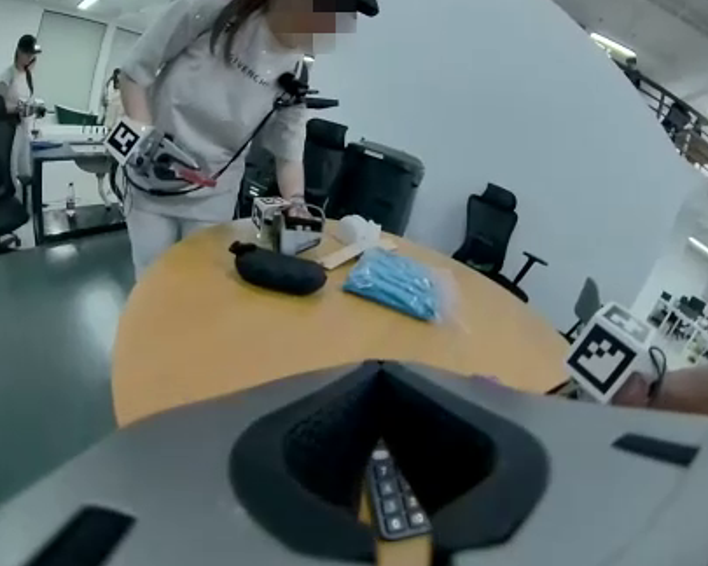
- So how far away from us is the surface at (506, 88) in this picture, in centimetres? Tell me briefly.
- The surface at (506, 88) appears at a camera distance of 158 cm.
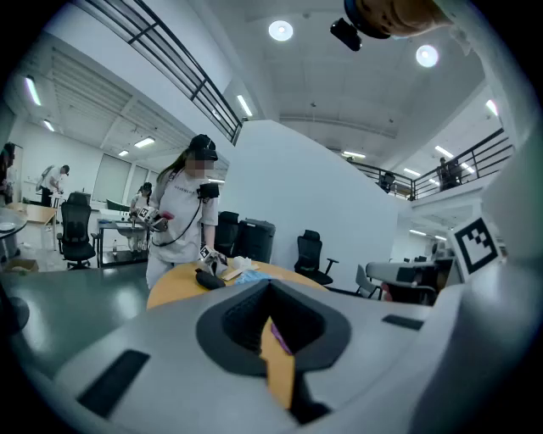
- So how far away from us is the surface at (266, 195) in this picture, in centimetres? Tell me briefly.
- The surface at (266, 195) appears at a camera distance of 262 cm.
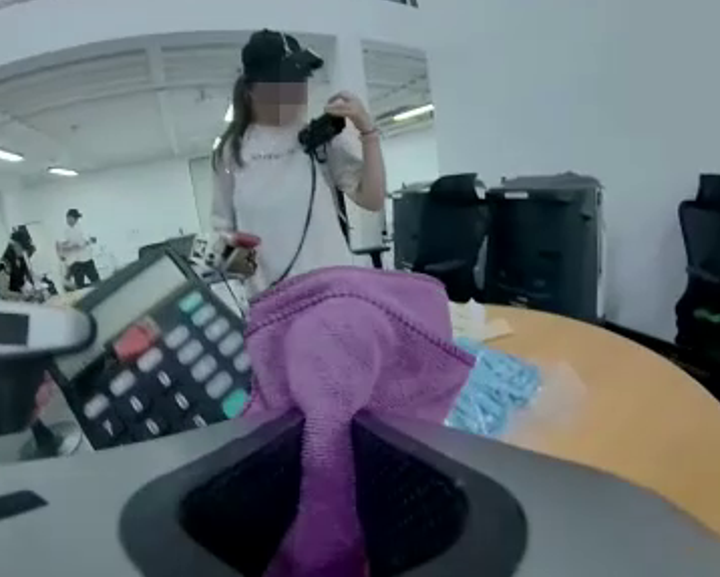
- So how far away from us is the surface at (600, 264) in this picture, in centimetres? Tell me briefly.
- The surface at (600, 264) appears at a camera distance of 144 cm.
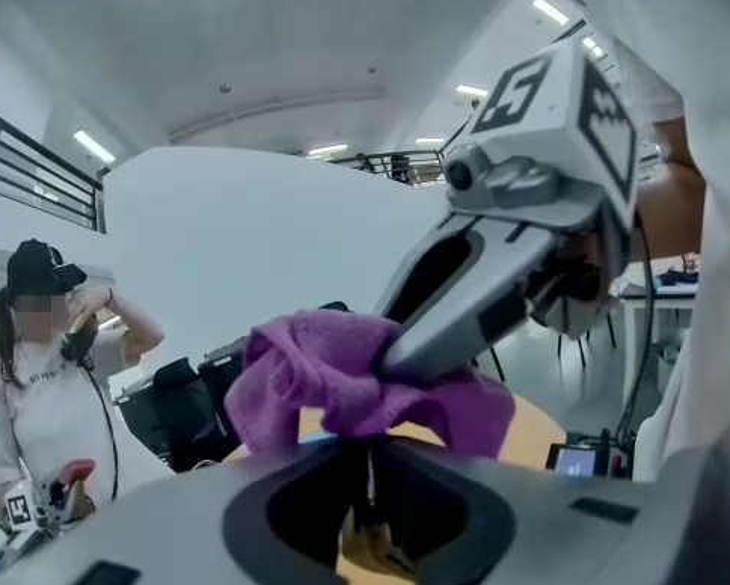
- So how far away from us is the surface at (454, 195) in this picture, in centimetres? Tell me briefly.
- The surface at (454, 195) appears at a camera distance of 15 cm.
